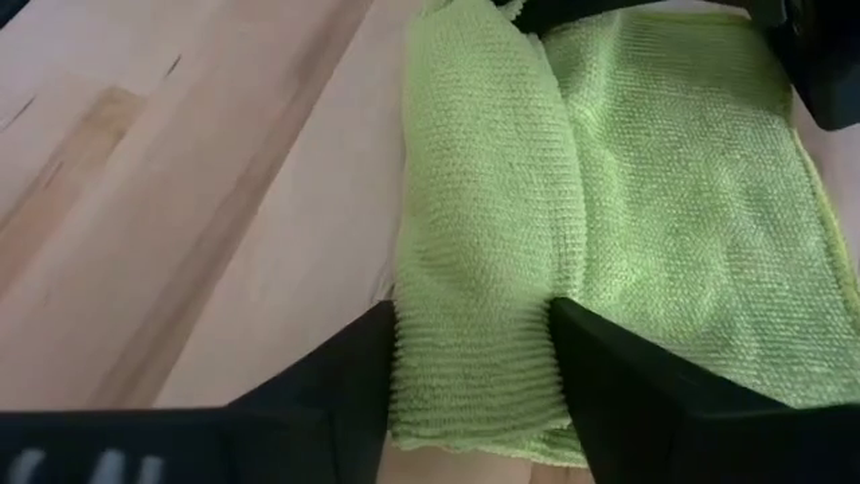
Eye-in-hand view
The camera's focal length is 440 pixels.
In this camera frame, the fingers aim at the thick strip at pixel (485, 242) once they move up.
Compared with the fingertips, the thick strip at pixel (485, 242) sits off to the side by 3 mm to the right.
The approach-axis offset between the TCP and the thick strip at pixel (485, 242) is 9 mm.
